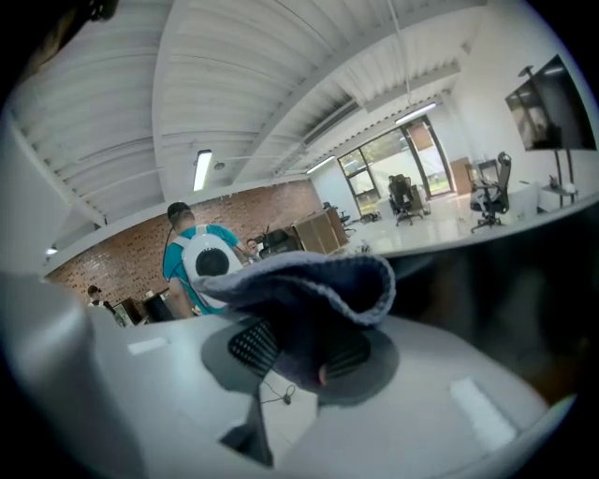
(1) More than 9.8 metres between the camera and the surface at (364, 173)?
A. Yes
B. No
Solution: B
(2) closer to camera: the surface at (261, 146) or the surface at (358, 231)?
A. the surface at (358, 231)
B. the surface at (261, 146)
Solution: B
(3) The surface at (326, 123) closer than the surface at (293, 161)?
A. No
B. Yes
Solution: B
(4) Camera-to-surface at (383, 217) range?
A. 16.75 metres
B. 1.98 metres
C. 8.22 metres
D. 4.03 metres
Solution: D
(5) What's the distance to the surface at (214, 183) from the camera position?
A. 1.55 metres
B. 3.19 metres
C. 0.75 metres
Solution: B
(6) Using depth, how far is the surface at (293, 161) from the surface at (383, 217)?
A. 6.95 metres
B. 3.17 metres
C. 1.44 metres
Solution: B
